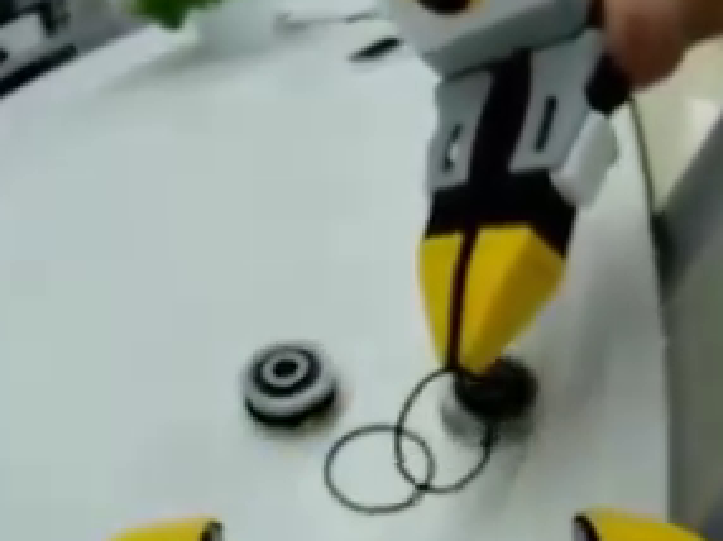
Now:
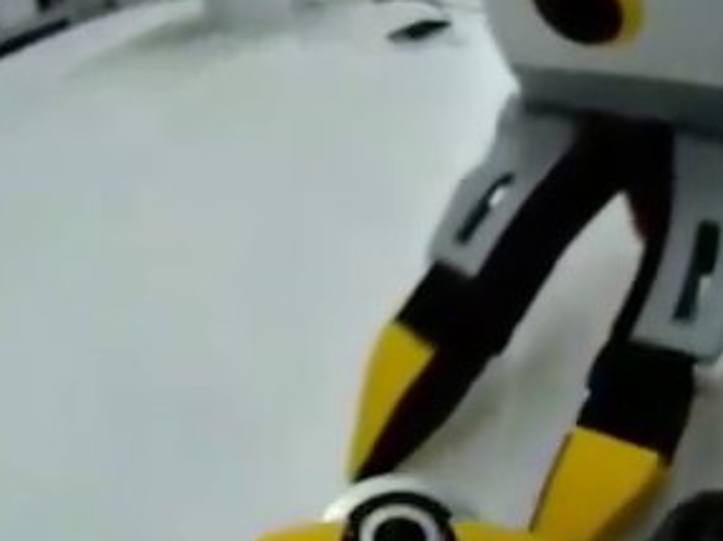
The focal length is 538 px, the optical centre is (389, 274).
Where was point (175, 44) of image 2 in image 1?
[171, 71]
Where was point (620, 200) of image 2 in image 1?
hidden
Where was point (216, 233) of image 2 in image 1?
[203, 220]
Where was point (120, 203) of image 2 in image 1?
[135, 204]
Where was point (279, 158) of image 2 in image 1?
[250, 165]
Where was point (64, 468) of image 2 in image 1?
[103, 362]
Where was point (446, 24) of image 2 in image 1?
[399, 40]
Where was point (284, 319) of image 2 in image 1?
[243, 269]
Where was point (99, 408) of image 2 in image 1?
[126, 328]
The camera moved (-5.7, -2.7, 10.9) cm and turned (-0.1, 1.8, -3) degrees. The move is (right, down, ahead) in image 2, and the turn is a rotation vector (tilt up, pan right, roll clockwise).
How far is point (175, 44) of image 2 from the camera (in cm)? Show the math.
In image 1: (171, 71)
Lens distortion: too large to triangulate
Estimated depth ~ 65.1 cm
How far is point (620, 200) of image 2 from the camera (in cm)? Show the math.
In image 1: hidden, so can't triangulate
Estimated depth ~ 28.4 cm
